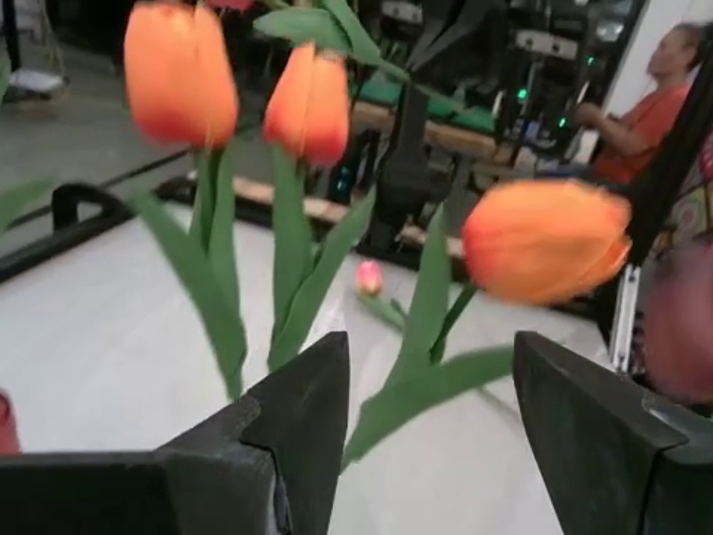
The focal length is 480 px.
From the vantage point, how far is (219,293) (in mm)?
188

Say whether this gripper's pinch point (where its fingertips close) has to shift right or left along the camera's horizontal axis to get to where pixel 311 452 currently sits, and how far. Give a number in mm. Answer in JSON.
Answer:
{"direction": "left", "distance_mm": 24}

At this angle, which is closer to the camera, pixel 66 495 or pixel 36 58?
pixel 66 495

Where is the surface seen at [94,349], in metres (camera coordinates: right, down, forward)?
(-0.254, 0.081, 0.483)

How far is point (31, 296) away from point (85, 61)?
558.2 cm

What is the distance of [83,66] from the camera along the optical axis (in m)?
4.918

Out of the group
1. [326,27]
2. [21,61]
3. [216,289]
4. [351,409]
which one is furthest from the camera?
[21,61]

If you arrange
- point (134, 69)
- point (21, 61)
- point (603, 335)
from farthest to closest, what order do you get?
1. point (21, 61)
2. point (603, 335)
3. point (134, 69)

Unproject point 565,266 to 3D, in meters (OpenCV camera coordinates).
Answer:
(0.052, 0.000, 0.117)

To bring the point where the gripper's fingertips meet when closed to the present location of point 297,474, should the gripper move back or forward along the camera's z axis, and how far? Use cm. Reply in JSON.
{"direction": "back", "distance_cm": 4.1}

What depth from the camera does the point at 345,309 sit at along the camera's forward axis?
632 millimetres

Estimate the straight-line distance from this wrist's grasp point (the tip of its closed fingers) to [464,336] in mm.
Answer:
536

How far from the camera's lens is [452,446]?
0.454 meters

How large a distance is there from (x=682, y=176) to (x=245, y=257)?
609 mm

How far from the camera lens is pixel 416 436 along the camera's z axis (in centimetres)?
45.8

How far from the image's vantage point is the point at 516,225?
0.122 m

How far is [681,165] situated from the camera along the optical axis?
605 mm

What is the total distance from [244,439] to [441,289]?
9.6 cm

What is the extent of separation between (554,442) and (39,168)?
3301 mm

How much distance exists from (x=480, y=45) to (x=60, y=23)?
596.2 centimetres

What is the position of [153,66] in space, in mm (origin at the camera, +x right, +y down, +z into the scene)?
(-65, -64, 158)

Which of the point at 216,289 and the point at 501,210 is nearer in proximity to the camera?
the point at 501,210

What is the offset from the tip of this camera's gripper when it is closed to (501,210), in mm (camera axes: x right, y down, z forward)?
(21, -35, 18)

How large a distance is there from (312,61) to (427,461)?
0.366 metres

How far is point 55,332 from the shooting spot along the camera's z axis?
0.494m

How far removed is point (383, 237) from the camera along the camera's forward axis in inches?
30.11

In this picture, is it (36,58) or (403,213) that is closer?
(403,213)
